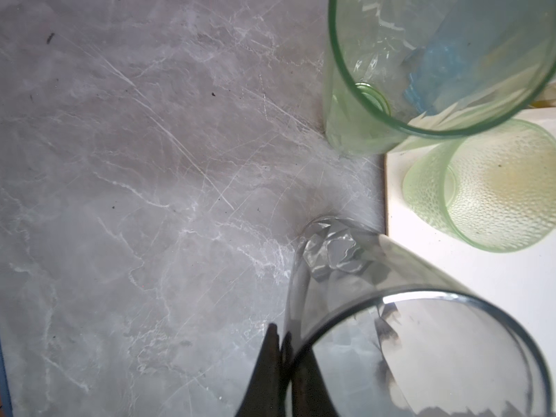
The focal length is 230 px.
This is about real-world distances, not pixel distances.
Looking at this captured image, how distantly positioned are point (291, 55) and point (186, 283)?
0.760 feet

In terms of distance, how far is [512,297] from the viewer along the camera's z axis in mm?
211

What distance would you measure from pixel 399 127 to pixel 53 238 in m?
0.33

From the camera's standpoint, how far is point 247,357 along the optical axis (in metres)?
0.24

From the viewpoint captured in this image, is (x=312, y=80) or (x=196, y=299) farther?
(x=196, y=299)

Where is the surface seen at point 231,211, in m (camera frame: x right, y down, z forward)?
(-0.046, 0.003, 0.233)

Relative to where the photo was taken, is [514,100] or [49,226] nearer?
[514,100]

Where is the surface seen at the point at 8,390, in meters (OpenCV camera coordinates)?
(-0.296, 0.187, 0.270)

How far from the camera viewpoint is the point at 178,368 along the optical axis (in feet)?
0.82

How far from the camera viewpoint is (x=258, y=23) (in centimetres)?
21.8

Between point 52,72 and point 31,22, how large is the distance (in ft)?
0.17

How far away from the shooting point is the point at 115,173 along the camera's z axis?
24.1 cm

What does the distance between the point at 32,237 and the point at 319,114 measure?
1.045 ft

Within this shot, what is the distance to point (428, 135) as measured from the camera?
0.08 m

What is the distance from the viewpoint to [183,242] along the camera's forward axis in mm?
240

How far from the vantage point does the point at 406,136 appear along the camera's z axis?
0.279 feet

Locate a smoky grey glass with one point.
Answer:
[340,281]

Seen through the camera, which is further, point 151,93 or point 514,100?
point 151,93
